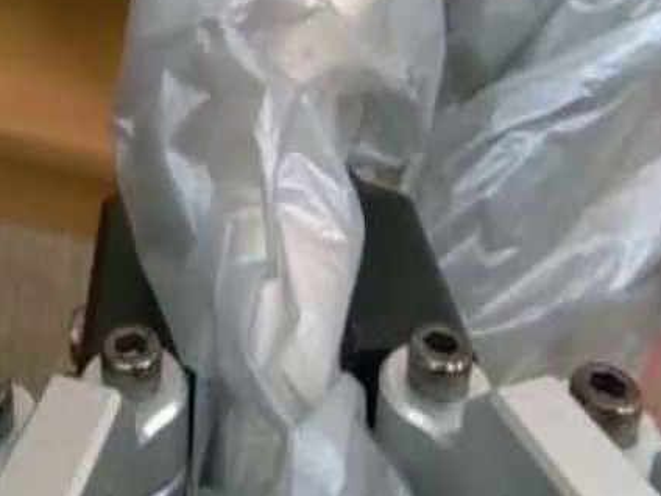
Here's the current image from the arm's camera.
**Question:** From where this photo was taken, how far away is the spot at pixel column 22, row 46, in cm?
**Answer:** 42.9 centimeters

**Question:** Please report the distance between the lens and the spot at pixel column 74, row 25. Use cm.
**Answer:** 45.7 centimeters

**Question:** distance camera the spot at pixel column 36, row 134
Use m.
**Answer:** 0.404 meters

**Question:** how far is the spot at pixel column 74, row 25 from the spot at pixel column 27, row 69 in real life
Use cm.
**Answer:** 4.8 centimeters

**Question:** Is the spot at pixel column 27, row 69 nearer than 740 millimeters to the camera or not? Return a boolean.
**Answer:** true

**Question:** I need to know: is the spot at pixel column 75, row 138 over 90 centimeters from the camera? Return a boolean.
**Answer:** false

